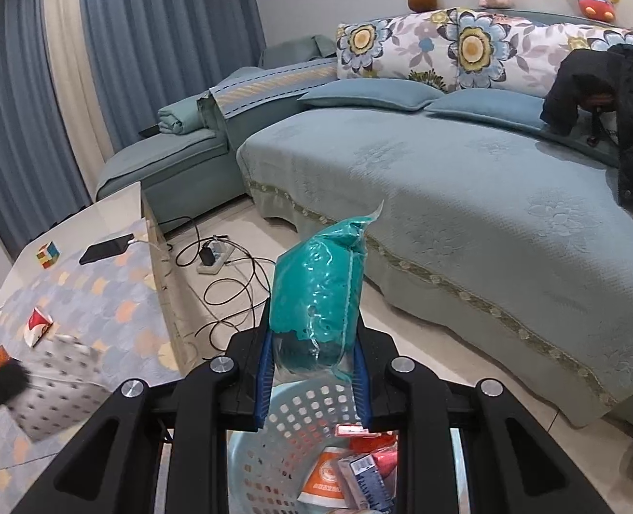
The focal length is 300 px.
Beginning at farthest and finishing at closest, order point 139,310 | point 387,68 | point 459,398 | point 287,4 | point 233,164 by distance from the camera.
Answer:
point 287,4
point 233,164
point 387,68
point 139,310
point 459,398

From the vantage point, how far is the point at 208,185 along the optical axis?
1.409 metres

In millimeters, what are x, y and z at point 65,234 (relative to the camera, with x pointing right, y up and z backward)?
(-931, 65, -812)

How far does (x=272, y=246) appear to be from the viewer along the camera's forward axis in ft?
3.959

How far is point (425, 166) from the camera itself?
1.944 feet

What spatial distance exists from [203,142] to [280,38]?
1.393 m

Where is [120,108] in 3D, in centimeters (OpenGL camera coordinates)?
(-152.2, 112.3, -171.4)

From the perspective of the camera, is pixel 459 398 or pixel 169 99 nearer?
pixel 459 398

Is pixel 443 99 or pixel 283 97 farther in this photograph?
pixel 283 97

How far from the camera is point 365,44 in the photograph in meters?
1.065

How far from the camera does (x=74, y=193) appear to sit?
5.681ft

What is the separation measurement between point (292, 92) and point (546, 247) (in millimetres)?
1240

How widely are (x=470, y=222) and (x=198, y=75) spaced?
7.802ft

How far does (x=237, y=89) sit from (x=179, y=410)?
135.1cm

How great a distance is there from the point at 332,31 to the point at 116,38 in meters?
1.664

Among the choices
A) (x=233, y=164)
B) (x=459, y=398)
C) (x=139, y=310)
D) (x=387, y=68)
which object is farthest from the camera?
(x=233, y=164)

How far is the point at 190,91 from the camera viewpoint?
6.504ft

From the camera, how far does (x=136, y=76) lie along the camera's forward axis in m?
1.663

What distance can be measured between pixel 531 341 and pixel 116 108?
8.753ft

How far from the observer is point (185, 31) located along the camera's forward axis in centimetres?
169.3

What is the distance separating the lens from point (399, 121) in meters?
0.814

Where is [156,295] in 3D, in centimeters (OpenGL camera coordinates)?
(-27.0, -6.8, -45.0)

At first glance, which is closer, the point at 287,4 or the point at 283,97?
the point at 283,97
